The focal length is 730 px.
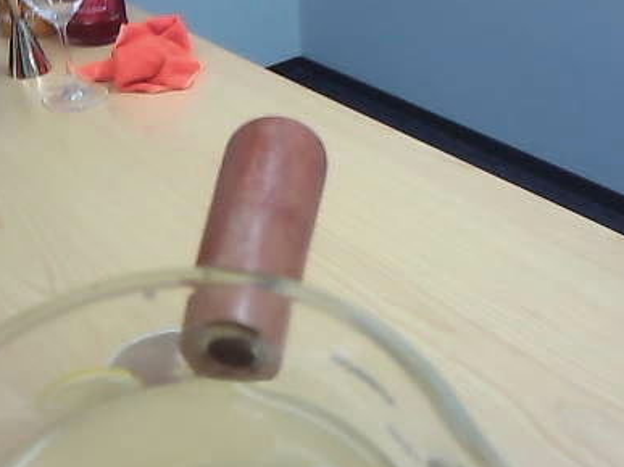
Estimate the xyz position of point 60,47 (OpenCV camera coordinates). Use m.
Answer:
(-0.330, -0.244, 0.939)

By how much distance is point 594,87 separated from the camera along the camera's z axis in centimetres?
174.0

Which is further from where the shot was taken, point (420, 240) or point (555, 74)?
point (555, 74)

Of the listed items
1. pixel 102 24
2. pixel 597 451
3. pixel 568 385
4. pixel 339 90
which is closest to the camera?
pixel 597 451

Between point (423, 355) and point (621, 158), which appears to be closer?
point (423, 355)

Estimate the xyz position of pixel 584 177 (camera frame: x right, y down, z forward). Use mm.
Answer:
(685, -141, 1873)

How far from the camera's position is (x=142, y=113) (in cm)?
80.0

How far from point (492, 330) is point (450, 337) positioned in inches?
1.22

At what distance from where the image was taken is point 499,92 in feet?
6.41

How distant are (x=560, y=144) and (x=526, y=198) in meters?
1.32

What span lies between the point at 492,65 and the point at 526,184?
0.33m

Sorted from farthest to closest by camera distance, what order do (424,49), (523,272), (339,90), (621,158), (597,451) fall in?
(339,90), (424,49), (621,158), (523,272), (597,451)

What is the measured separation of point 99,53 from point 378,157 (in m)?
0.43

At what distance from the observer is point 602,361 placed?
0.50m

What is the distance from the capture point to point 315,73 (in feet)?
8.26

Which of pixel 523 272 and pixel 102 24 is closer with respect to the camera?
pixel 523 272

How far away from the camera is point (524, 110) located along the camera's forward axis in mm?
1913

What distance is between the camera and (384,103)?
2.31 metres

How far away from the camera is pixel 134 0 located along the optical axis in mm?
2061

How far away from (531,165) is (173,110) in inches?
54.63

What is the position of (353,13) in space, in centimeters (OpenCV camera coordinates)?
(13.1, -68.7, 225.6)

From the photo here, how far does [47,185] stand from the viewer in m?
0.68

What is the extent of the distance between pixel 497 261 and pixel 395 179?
0.14 metres
